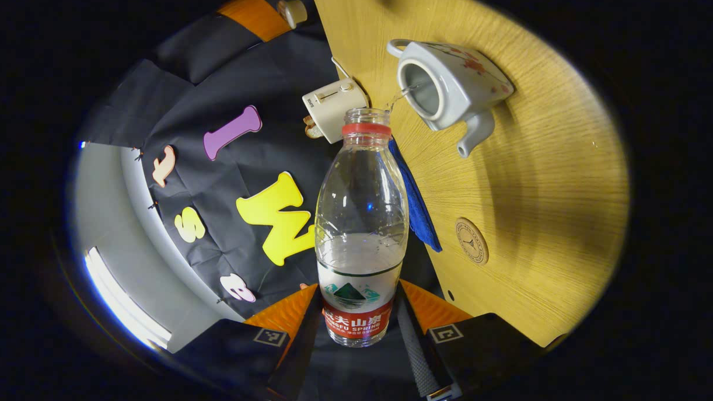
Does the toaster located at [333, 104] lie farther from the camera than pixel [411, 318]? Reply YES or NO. YES.
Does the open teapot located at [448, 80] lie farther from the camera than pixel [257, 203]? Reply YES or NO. NO.
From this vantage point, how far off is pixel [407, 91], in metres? 0.105 metres.
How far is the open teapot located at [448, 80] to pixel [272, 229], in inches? 27.7 inches.
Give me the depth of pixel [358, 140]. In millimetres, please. 99 millimetres.
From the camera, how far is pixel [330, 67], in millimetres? 540 millimetres.
